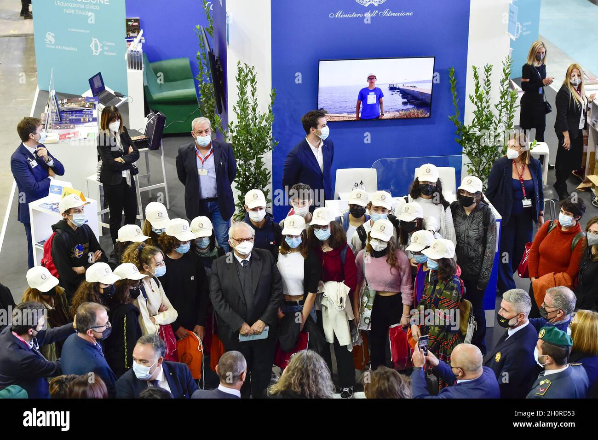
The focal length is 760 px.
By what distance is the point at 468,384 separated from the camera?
4.34m

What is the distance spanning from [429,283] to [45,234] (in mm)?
3850

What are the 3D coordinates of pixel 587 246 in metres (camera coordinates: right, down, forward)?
(2.18, 0.20, 5.70)

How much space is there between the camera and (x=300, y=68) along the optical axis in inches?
310

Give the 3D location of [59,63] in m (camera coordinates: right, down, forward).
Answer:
(-3.89, -2.53, 12.26)

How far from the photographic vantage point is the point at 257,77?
782 cm

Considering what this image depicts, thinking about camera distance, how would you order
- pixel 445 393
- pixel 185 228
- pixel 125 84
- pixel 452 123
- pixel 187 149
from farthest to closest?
pixel 125 84, pixel 452 123, pixel 187 149, pixel 185 228, pixel 445 393

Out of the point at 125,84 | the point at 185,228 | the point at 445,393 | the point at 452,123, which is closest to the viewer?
the point at 445,393

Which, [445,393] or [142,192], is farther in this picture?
[142,192]

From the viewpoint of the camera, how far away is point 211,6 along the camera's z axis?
386 inches

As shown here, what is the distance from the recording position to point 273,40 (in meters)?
7.72

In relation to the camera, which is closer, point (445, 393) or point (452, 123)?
point (445, 393)

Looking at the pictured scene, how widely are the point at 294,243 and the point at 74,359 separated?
5.88 ft

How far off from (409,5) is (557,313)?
4.03 metres

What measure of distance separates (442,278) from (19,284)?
4348mm

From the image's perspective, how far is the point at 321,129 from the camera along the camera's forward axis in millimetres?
7078

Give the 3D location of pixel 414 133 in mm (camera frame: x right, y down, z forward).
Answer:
(1268, -947, 8281)

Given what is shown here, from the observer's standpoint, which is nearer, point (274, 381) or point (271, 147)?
point (274, 381)

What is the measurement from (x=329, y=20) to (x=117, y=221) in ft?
9.77

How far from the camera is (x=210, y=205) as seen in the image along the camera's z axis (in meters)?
7.14

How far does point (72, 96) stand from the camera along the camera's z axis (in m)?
12.3

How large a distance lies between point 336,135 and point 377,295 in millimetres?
2857

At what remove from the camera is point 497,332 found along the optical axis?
22.2ft
